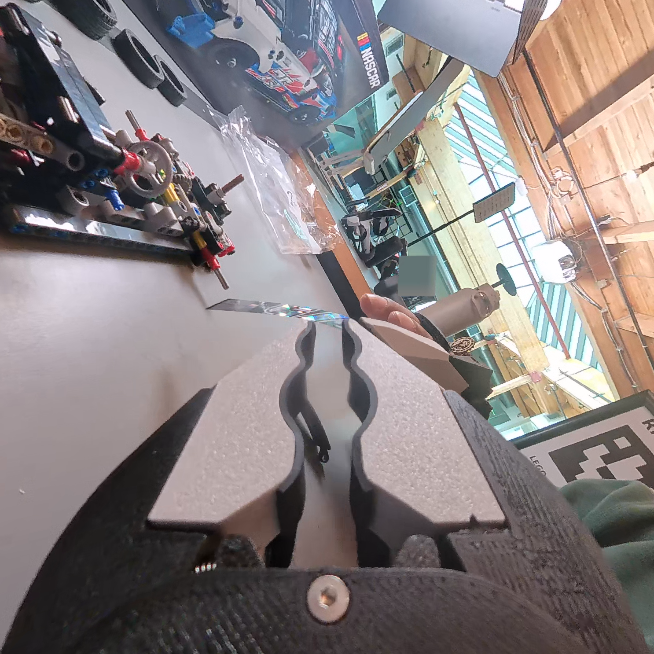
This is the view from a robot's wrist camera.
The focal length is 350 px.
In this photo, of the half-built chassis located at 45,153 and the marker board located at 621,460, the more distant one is the marker board.
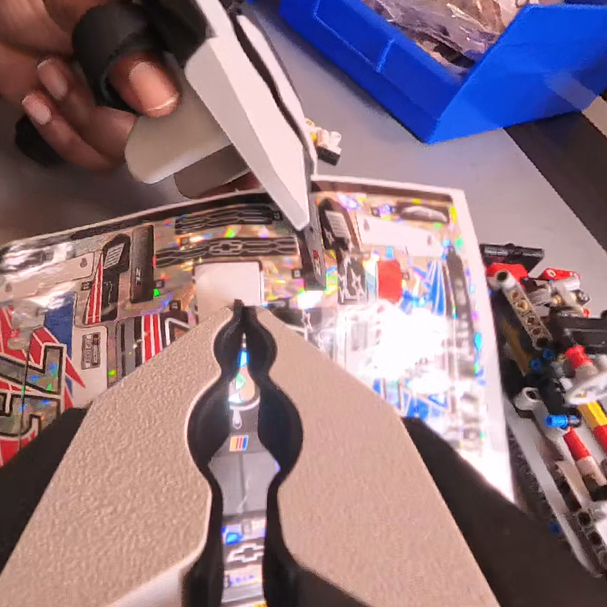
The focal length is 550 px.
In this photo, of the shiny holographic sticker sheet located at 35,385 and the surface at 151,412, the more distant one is the shiny holographic sticker sheet located at 35,385.
